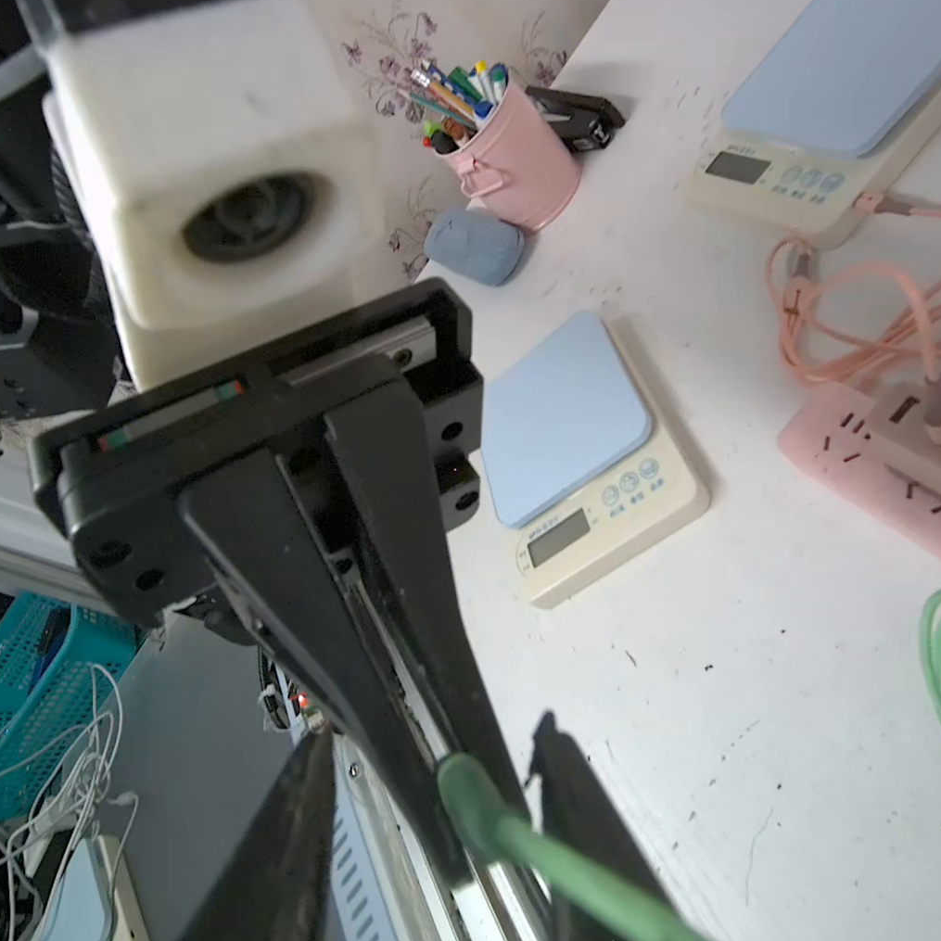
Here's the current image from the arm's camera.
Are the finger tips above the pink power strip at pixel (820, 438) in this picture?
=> No
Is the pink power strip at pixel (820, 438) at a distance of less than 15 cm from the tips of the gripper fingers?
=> No
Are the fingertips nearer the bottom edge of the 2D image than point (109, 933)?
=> No
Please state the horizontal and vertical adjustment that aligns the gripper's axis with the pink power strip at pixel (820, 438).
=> Right: 20.1 cm, then down: 6.7 cm
